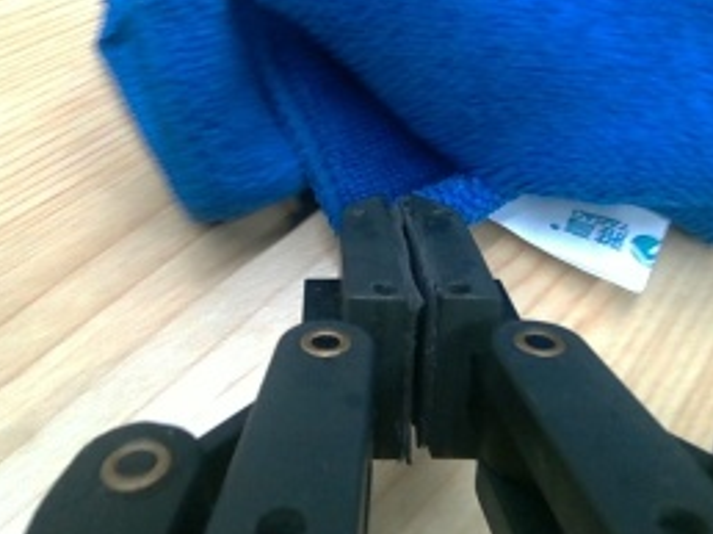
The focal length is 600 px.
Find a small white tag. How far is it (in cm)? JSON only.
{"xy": [601, 236], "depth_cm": 12.4}
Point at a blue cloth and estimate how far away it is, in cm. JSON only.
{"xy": [471, 42], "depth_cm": 11.0}
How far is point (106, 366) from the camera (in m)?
0.110
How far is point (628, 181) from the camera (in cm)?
11.3
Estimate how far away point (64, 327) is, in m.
0.113
